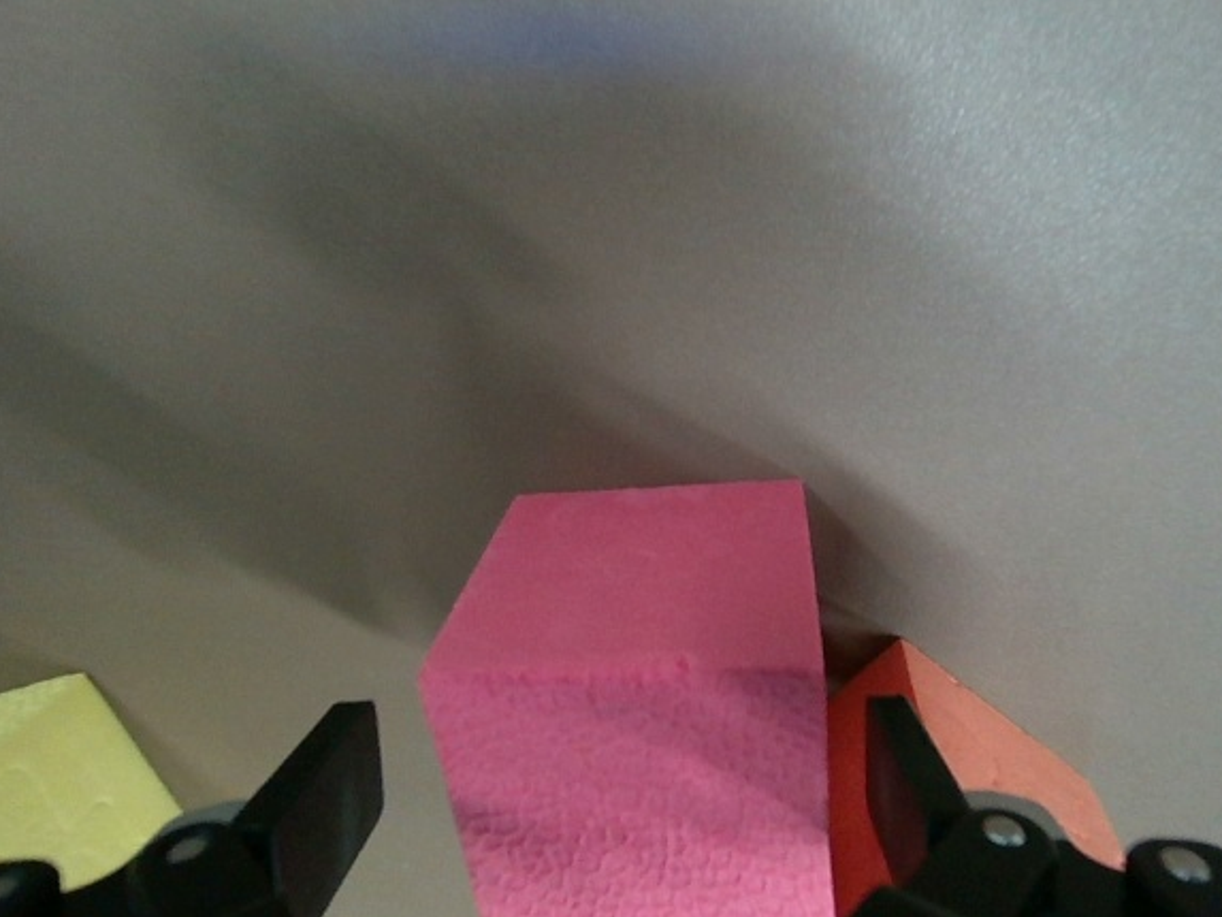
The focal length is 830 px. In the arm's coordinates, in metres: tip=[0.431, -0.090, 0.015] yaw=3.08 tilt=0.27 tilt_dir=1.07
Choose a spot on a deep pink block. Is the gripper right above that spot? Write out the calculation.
Deep pink block: pixel (634, 730)
Going straight down, the gripper lands at: (624, 711)
Offset right in the image ≈ 0.008 m
Offset up in the image ≈ 0.027 m (measured parallel to the ground, though from here the point appears below the landing spot)
Image right, in the arm's axes = (cos(yaw), sin(yaw)) = (cos(3.08), sin(3.08)) = (-0.998, 0.062)
Image up, in the arm's axes = (-sin(yaw), cos(yaw)) = (-0.062, -0.998)
Move = offset right × image right + offset up × image up = 0.008 × (-0.998, 0.062) + 0.027 × (-0.062, -0.998) = (-0.010, -0.026) m
Target = tip + move = (0.431, -0.090) + (-0.010, -0.026) = (0.421, -0.116) m
Length of the move = √((-0.010)² + (-0.026)²) = 0.028 m
Lined up (within 0.02 m)? 0.028 ≥ 0.02, so no
